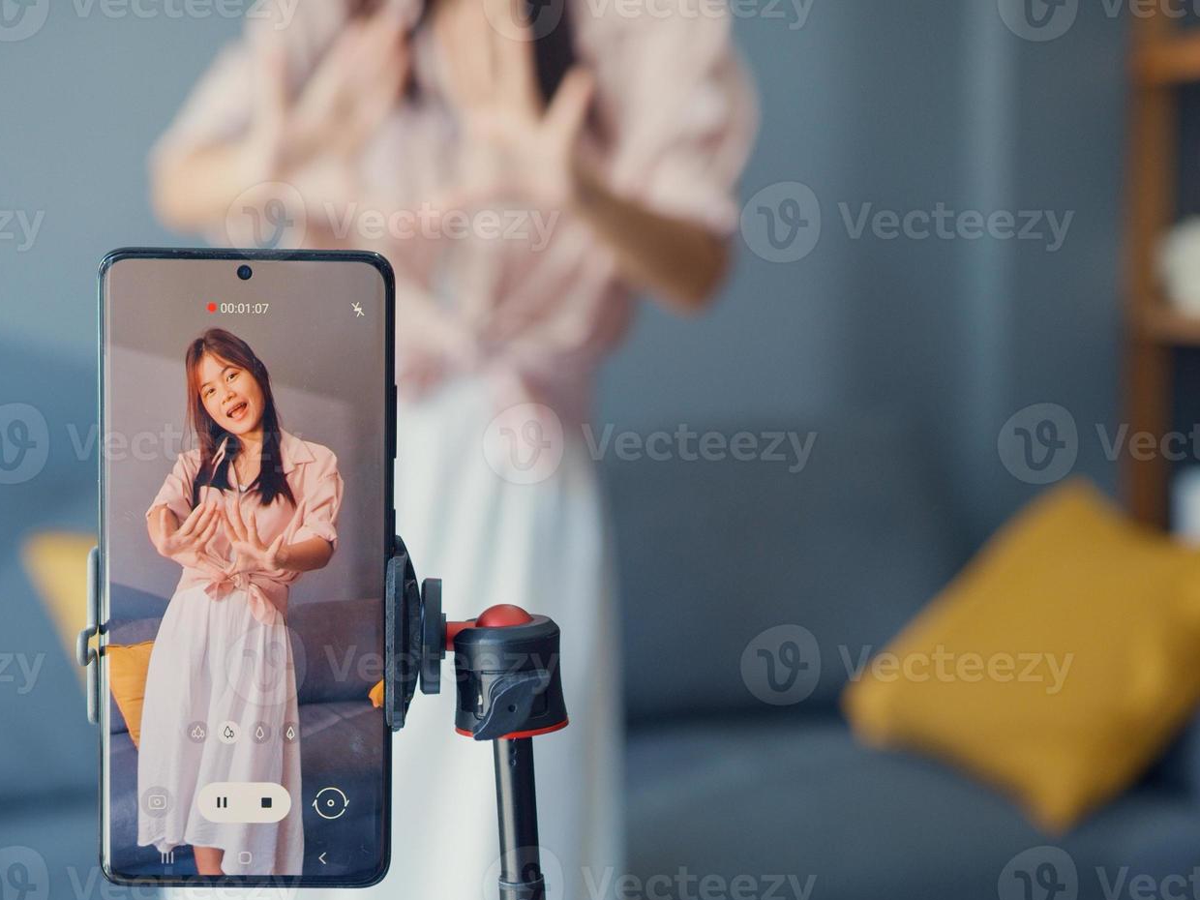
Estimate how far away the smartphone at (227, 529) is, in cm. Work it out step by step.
Edge pixels: (251, 251), (247, 886)
Real size across the line of sight ~ 22.2 cm
Size in pixels = sqrt((251 - 247)**2 + (886 - 251)**2) = 635 px
Focal length ~ 1520 px
Distance from the camera = focal length * real size / size in pixels = 1520 * 22.2 / 635 = 53.1 cm
